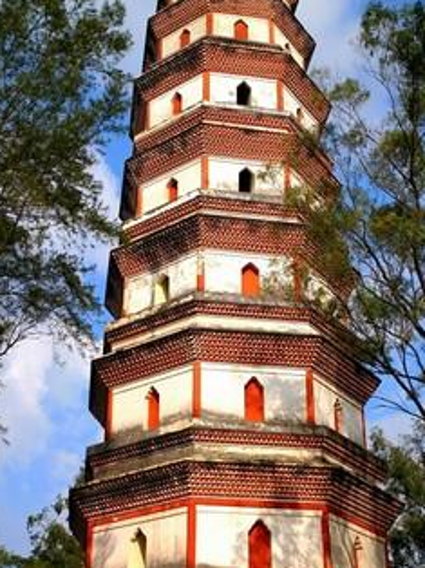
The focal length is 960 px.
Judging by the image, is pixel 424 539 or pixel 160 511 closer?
pixel 160 511

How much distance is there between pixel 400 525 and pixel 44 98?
1639cm

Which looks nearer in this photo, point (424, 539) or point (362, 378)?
point (362, 378)

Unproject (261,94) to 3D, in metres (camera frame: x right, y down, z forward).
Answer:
(1.00, -3.83, 20.04)

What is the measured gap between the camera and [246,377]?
1663 cm

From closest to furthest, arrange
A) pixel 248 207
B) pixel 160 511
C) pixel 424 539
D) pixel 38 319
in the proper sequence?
pixel 38 319 < pixel 160 511 < pixel 248 207 < pixel 424 539

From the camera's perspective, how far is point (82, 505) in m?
16.6

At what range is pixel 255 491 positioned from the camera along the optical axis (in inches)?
603

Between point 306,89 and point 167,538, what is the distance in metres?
10.3

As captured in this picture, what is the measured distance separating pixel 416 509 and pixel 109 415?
9.76 meters

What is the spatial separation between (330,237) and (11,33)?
5227 millimetres

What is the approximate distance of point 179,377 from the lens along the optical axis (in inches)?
659

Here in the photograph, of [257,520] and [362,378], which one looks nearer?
[257,520]

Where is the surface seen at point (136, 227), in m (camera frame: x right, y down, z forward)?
(-1.50, -1.11, 19.18)

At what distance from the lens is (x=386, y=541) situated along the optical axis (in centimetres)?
1725

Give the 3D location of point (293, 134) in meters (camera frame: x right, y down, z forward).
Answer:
(1.57, -2.86, 18.86)

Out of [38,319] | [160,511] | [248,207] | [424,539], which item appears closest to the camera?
[38,319]

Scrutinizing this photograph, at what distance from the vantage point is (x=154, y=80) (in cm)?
2105

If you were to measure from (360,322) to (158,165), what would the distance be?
729cm

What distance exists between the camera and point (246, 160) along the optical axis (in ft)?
62.6

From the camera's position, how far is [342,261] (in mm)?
14076

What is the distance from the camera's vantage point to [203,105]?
1947 cm

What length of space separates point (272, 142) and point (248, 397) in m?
5.43
